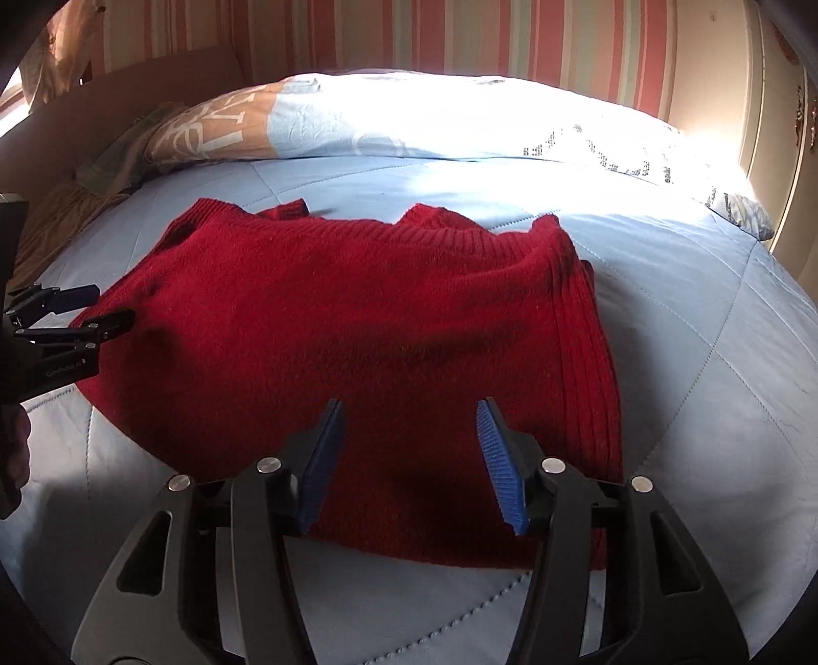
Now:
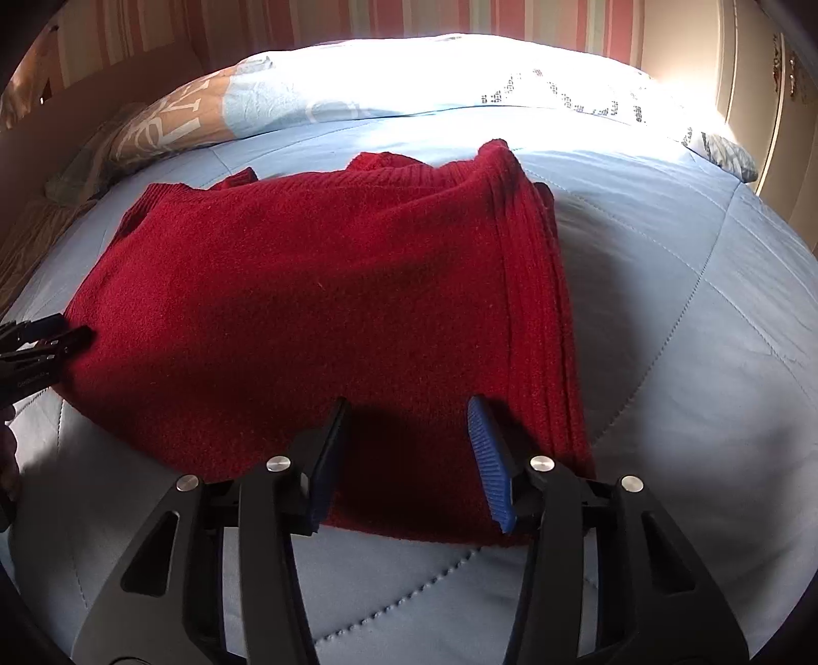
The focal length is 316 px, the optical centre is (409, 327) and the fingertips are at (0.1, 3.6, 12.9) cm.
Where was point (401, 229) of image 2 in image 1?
[469, 299]
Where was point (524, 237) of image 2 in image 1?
[578, 320]
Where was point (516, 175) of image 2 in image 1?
[571, 259]
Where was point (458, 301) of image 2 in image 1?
[521, 374]
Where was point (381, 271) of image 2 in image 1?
[456, 338]
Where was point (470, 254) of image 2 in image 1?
[531, 331]
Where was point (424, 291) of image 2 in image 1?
[492, 360]
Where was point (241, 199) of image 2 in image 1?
[305, 238]
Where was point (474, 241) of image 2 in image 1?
[534, 319]
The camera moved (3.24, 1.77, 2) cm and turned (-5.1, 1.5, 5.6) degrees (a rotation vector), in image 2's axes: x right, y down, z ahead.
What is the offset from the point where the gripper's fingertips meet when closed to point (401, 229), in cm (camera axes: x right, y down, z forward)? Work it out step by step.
Same point in image 1: (469, 299)
Lens distortion: small
With the camera's turn undone = (469, 299) rotated by (5.1, -1.5, -5.6) degrees = (457, 265)
Parallax in x = 457 - 401 = 56 px
Pixels from centre = 457 - 409 = 48 px
Depth = (focal length * move right - pixels from centre * move ahead) / parallax = (316 * 3.24 - 48 * 2) / 56 = (1023.84 - 96) / 56 = 927.84 / 56 = 16.6 cm
Right of the camera ~ -0.4 cm
Down from the camera ~ -5.3 cm
Offset = (right, down, depth) - fingertips = (-0.4, -5.3, 16.6) - (0.1, 3.6, 12.9) = (-0.5, -8.9, 3.7) cm
Is that point where the fingertips would close? no
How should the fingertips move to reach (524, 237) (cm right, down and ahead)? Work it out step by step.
Same point in image 1: (578, 320)
Lens distortion: too large to triangulate
Depth ~ 13.9 cm
Right of the camera ~ 5.5 cm
Down from the camera ~ -4.3 cm
Offset = (right, down, depth) - fingertips = (5.5, -4.3, 13.9) - (0.1, 3.6, 12.9) = (5.4, -7.9, 1.0) cm
Is that point where the fingertips would close? no
